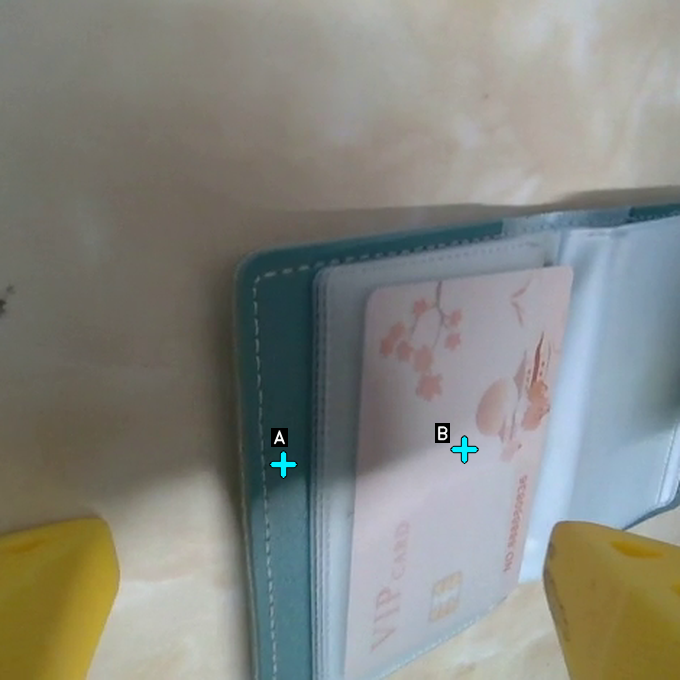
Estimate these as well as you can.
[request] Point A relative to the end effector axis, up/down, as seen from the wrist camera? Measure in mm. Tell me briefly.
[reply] Roughly 9 millimetres up.
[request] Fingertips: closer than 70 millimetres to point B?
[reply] Yes
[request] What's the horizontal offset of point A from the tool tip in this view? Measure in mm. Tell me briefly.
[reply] 8 millimetres to the left, approximately.
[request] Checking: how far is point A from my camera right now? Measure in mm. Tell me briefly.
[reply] Its depth is about 98 millimetres.
